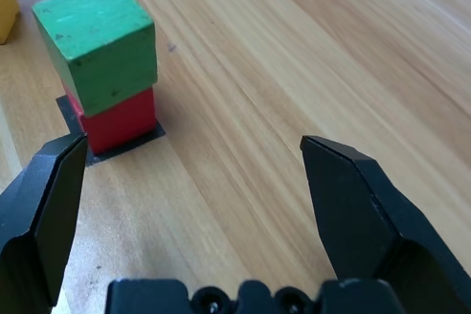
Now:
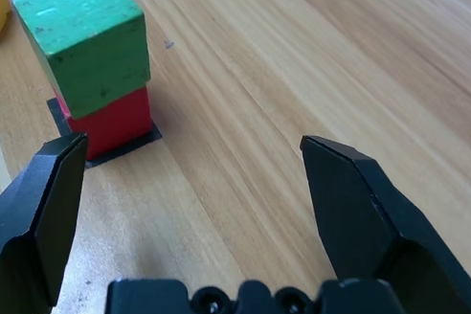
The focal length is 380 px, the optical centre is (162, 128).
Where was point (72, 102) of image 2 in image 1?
[86, 102]
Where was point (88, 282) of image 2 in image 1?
[98, 267]
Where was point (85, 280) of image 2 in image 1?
[96, 264]
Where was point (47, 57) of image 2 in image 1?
[67, 62]
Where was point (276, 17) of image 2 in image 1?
[272, 22]
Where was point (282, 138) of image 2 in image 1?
[277, 136]
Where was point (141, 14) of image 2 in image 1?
[151, 23]
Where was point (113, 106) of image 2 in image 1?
[122, 106]
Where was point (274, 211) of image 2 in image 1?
[268, 203]
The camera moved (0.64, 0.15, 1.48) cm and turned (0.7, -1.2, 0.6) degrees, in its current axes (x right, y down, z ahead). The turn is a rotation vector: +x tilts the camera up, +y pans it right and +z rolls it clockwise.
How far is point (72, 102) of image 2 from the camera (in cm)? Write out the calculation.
Match in image 1: (86, 102)
Lens distortion: small
Without the rotation = (86, 102) rotated by (-0.7, 1.2, -0.6) degrees = (94, 108)
Parallax in x = 94 − 72 = 22 px
Pixels from centre = 94 − 162 = -68 px
Depth = (focal length × move right − pixels from centre × move ahead) ÷ parallax = (380 × 0.64 − (-68) × 1.48) ÷ 22 = (243.2 − (-100.64)) ÷ 22 = 343.84 ÷ 22 = 15.6 cm
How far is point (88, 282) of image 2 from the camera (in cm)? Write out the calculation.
Match in image 1: (98, 267)
Lens distortion: small
Without the rotation = (98, 267) rotated by (-0.7, 1.2, -0.6) degrees = (107, 272)
Parallax in x = 107 − 88 = 19 px
Pixels from centre = 107 − 162 = -55 px
Depth = (focal length × move right − pixels from centre × move ahead) ÷ parallax = (380 × 0.64 − (-55) × 1.48) ÷ 19 = (243.2 − (-81.4)) ÷ 19 = 324.6 ÷ 19 = 17.1 cm
